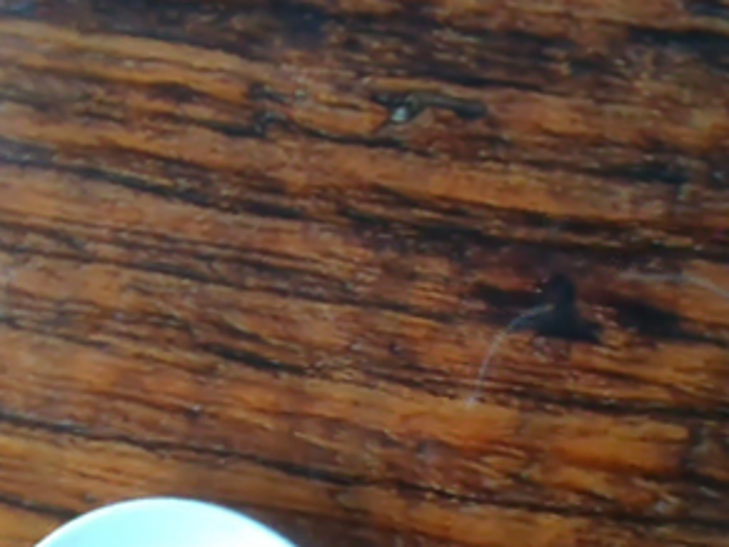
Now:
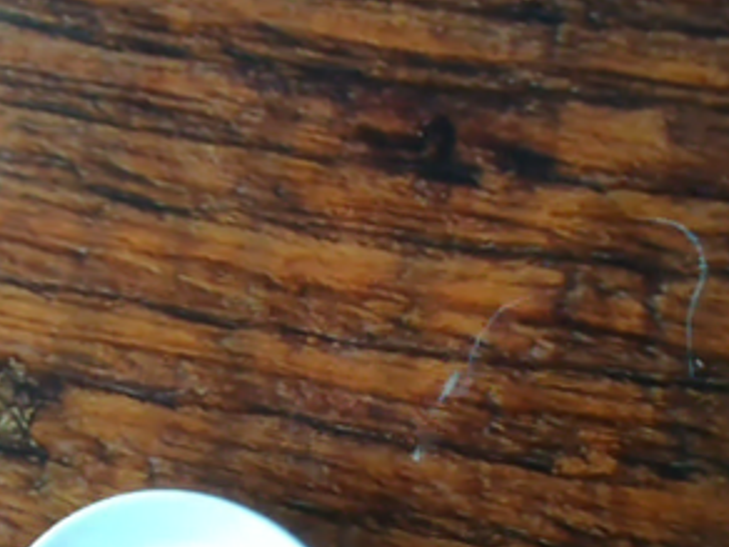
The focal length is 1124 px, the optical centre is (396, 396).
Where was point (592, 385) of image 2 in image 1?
[720, 541]
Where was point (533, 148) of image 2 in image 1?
[655, 305]
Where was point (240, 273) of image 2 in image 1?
[356, 430]
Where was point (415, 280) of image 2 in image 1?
[534, 436]
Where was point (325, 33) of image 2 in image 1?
[442, 194]
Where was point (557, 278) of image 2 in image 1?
[682, 433]
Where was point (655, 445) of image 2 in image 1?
out of view
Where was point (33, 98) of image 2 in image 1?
[148, 260]
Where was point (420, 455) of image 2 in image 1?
out of view
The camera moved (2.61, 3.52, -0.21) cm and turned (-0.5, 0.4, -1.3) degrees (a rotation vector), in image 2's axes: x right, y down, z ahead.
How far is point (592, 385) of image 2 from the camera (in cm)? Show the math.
Match in image 1: (720, 541)
Lens distortion: small
With the camera's turn undone = (720, 541) rotated by (0.5, -0.4, 1.3) degrees = (708, 538)
Parallax in y = 538 - 385 = 153 px
Pixels from centre = 538 - 396 = 142 px
Depth = (focal length * move down - pixels from centre * move ahead) / parallax = (1124 * 3.52 - 142 * (-0.21)) / 153 = (3956.48 - (-29.82)) / 153 = 3986.3 / 153 = 26.1 cm
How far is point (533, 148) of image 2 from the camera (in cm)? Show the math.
Match in image 1: (655, 305)
Lens distortion: small
With the camera's turn undone = (655, 305) rotated by (0.5, -0.4, 1.3) degrees = (649, 301)
Parallax in y = 301 - 148 = 153 px
Pixels from centre = 301 - 396 = -95 px
Depth = (focal length * move down - pixels from centre * move ahead) / parallax = (1124 * 3.52 - (-95) * (-0.21)) / 153 = (3956.48 - 19.95) / 153 = 3936.53 / 153 = 25.7 cm
